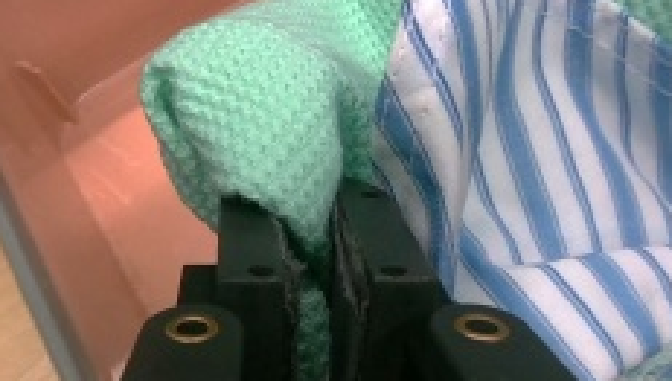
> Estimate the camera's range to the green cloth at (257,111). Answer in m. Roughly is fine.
0.09
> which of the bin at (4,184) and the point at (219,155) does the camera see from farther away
bin at (4,184)
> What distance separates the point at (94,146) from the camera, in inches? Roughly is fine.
10
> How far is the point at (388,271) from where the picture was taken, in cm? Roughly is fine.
8
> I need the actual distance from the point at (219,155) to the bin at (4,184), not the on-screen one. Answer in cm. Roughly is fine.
9
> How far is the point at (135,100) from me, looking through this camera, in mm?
264
